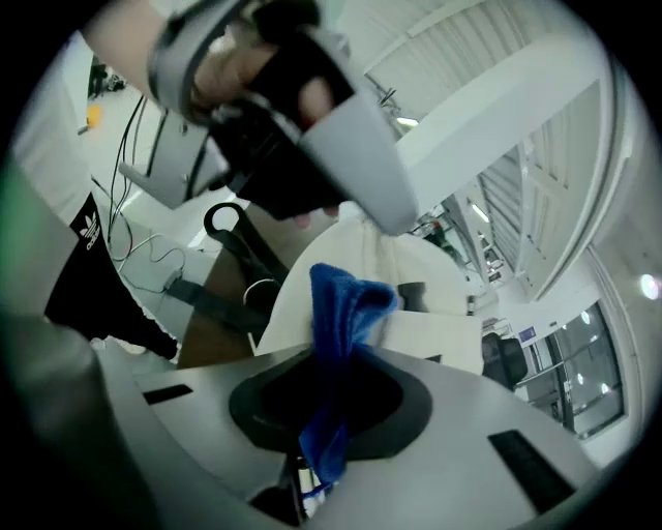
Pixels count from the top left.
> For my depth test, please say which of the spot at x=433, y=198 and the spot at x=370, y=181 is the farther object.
the spot at x=433, y=198
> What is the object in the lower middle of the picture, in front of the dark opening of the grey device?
A blue cloth
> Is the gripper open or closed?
Closed, or nearly so
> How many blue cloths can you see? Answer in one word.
One
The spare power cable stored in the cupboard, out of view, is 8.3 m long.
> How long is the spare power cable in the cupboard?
The spare power cable is 8.3 m long.
